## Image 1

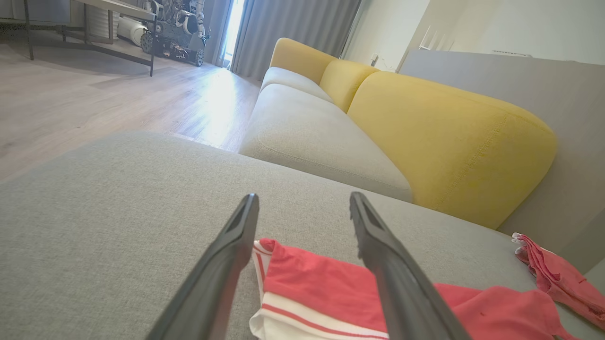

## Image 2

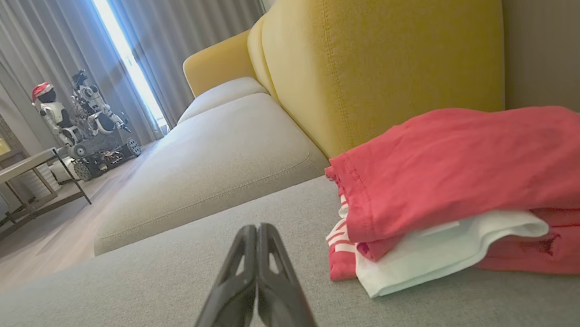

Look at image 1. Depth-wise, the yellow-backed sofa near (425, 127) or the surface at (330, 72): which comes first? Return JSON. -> {"estimate": "yellow-backed sofa near (425, 127)"}
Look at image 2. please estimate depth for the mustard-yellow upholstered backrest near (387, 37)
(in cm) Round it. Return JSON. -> {"estimate_cm": 54}
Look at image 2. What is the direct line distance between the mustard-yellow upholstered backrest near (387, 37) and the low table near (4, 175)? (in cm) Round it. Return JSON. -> {"estimate_cm": 225}
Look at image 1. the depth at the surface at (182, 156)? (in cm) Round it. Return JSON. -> {"estimate_cm": 37}
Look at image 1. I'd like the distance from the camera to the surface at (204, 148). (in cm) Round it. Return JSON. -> {"estimate_cm": 44}
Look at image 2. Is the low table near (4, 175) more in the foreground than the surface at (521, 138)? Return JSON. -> {"estimate": false}
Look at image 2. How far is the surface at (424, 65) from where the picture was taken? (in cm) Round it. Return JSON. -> {"estimate_cm": 56}
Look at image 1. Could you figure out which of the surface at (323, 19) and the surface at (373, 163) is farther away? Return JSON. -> {"estimate": "surface at (323, 19)"}
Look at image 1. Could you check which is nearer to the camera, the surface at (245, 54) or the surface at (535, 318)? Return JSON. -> {"estimate": "surface at (535, 318)"}
